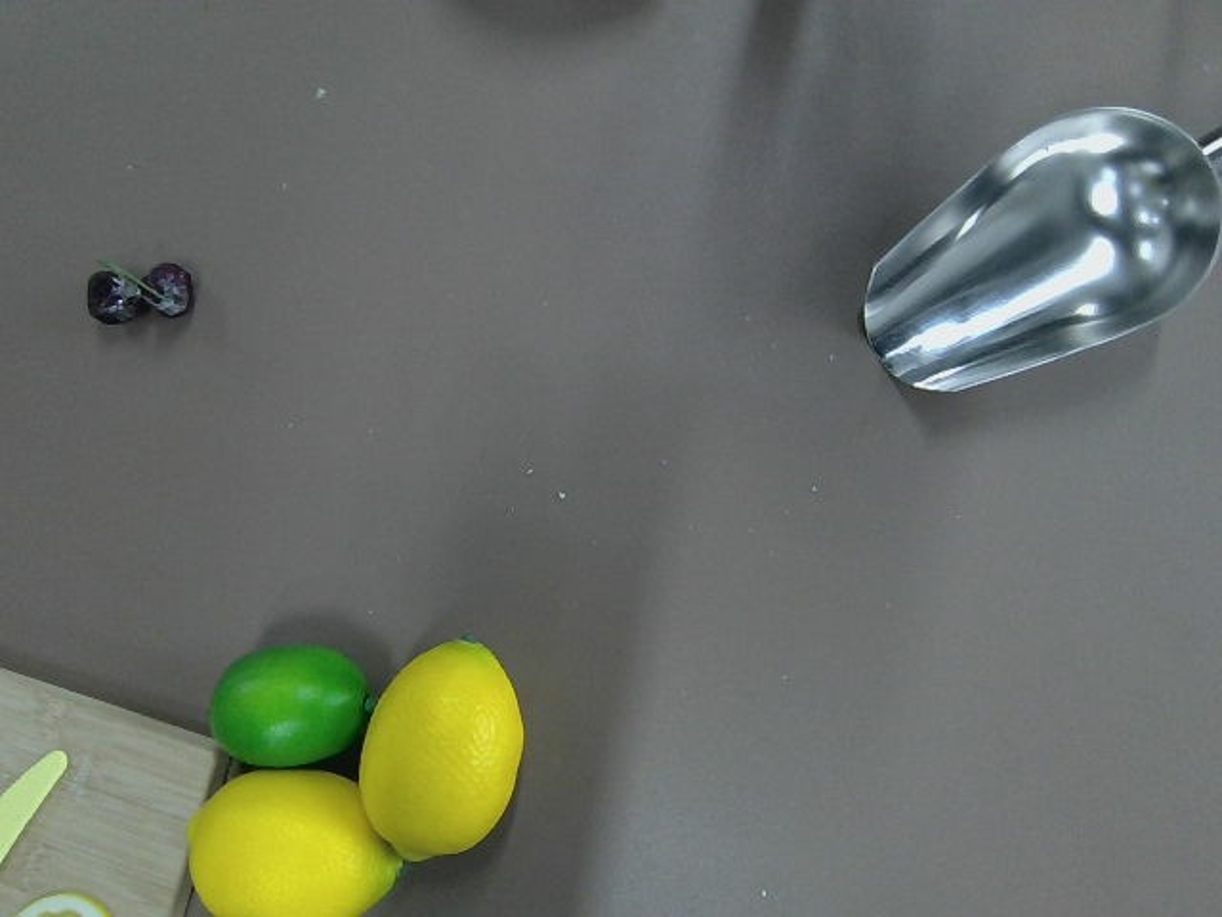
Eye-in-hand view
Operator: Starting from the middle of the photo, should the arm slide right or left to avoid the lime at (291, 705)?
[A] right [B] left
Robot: A
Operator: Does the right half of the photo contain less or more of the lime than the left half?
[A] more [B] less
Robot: B
